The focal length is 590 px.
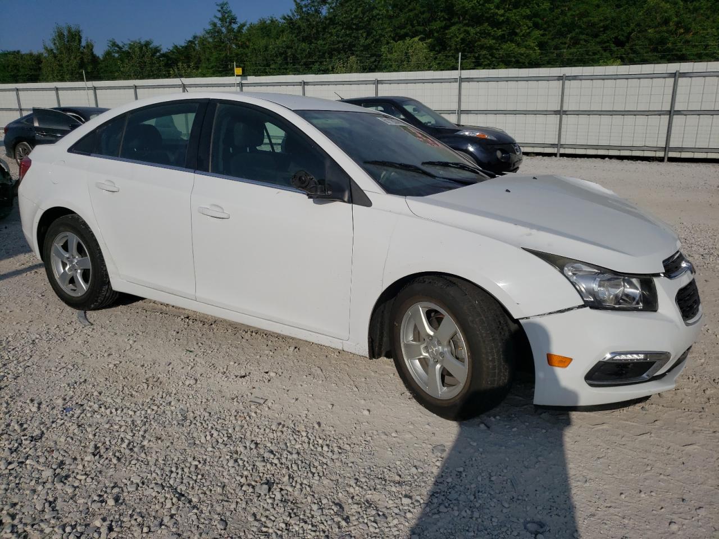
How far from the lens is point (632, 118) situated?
16.2 m

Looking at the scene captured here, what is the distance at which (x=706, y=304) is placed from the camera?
4.91 metres

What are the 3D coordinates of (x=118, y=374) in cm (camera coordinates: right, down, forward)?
(-154, 68, 382)

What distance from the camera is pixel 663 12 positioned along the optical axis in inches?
1384

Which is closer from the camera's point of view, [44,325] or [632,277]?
[632,277]

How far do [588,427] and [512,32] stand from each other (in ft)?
130

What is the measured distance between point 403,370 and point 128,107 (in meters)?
2.92

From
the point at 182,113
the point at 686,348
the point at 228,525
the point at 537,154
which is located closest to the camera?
the point at 228,525

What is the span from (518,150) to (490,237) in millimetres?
9065

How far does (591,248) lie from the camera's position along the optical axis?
286cm

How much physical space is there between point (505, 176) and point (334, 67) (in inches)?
1046

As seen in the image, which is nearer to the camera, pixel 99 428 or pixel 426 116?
pixel 99 428

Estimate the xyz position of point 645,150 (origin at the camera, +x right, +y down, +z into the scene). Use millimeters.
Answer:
(7843, -3271, 16297)

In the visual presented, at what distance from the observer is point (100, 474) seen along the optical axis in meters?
2.80

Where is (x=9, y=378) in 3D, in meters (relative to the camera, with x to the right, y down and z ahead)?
(-2.21, 0.69, 3.75)

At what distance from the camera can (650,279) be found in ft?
9.53

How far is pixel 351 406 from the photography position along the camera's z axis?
136 inches

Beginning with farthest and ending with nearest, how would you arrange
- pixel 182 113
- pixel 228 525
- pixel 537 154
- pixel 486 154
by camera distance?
pixel 537 154, pixel 486 154, pixel 182 113, pixel 228 525

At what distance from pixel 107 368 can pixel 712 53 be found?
30.2 m

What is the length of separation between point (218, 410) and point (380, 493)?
1157mm

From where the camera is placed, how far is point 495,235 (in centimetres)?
297

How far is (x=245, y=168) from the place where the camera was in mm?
3793

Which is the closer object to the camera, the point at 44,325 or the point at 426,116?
the point at 44,325
